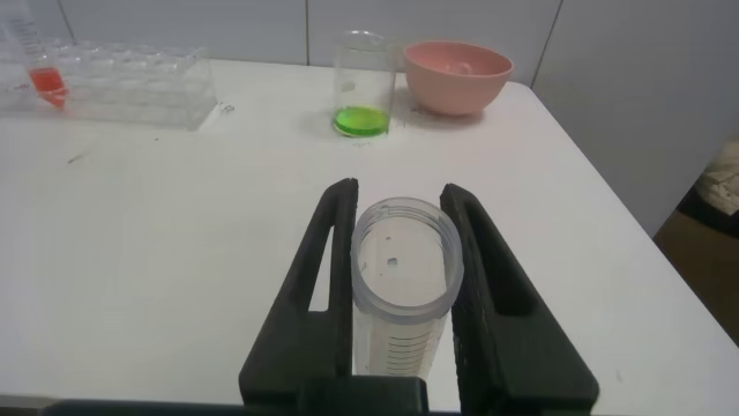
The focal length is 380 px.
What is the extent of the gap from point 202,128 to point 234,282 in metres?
0.259

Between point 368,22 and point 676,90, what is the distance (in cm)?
55.5

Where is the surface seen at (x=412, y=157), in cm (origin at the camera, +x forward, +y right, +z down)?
(43.7, 5.3, -6.3)

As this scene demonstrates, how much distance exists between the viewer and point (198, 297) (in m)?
0.269

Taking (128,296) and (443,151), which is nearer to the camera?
(128,296)

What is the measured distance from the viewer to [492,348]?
0.238 feet

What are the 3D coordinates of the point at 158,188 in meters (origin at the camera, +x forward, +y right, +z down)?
(0.363, -0.202, -0.023)

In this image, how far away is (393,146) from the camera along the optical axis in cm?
45.6

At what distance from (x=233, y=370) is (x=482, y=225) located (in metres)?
0.193

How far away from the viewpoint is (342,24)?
61.1 centimetres

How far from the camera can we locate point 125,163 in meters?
0.392

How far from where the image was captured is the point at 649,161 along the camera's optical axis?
2.456 ft

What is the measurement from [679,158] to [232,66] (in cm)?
87.0

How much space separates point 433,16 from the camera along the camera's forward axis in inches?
23.67

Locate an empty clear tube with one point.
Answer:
(403, 272)

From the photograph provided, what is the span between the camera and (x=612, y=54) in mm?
626

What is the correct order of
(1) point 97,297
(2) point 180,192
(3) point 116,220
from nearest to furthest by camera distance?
(1) point 97,297
(3) point 116,220
(2) point 180,192

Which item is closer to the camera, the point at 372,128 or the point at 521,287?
the point at 521,287
